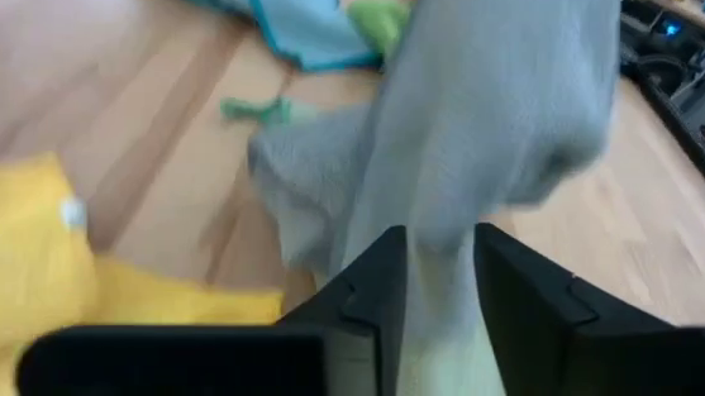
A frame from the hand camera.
- On the screen, to get to the gray towel located at 482,123, which vertical direction does the yellow towel located at 61,287 need to take?
- Up.
- To back the gripper away from the gray towel located at 482,123 along the image's horizontal axis, should it move left or right?
- Left.
- Which horizontal side of the yellow towel located at 61,287 does the robot's hand occupy in the photo?
- Right.
- Is advancing the gripper 6 centimeters too little to take its fingertips up to the yellow towel located at 61,287? Write 1 for yes and 0 for no.
- 0
